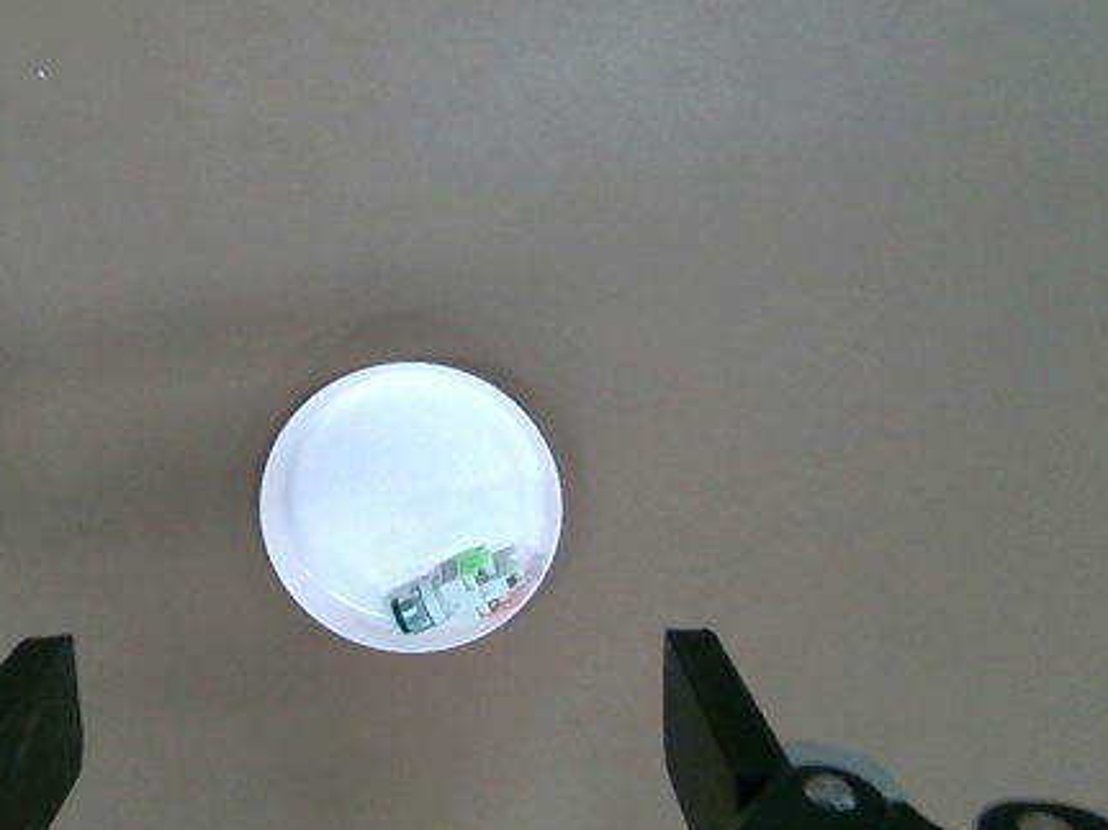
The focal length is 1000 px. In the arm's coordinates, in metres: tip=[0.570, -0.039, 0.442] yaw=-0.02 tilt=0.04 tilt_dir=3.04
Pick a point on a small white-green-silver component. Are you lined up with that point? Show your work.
Small white-green-silver component: at (469, 587)
Spot straight below the gripper: (439, 304)
Error right in the picture ≈ 0.015 m
Error up in the picture ≈ -0.167 m
Picture right, in the arm's axes = (cos(yaw), sin(yaw)) = (cos(-0.02), sin(-0.02)) = (1.000, -0.020)
Picture up, in the arm's axes = (-sin(yaw), cos(yaw)) = (0.020, 1.000)
Move = error right × picture right + error up × picture up = 0.015 × (1.000, -0.020) + (-0.167) × (0.020, 1.000) = (0.012, -0.167) m
Target = tip + move = (0.570, -0.039) + (0.012, -0.167) = (0.582, -0.206) m
Distance to move = √(0.012² + (-0.167)²) = 0.167 m
Lined up (within 0.02 m)? 0.167 ≥ 0.02, so no
